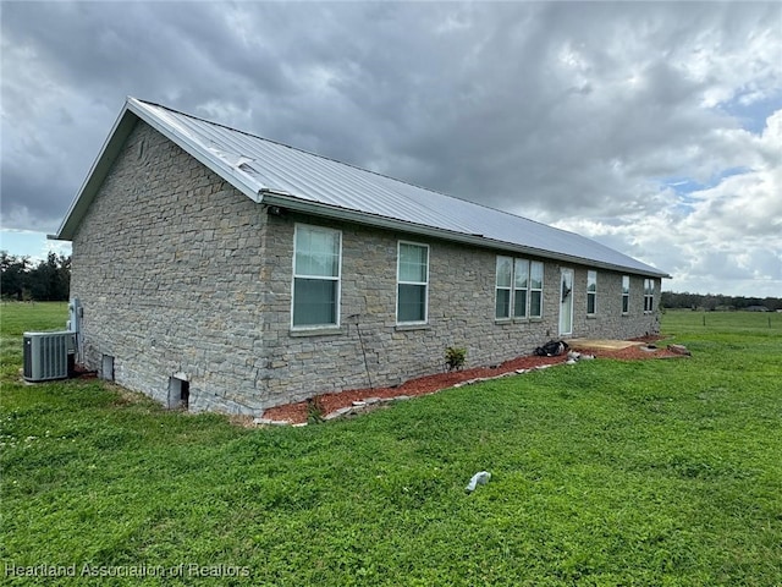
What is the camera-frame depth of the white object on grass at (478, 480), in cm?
382.6
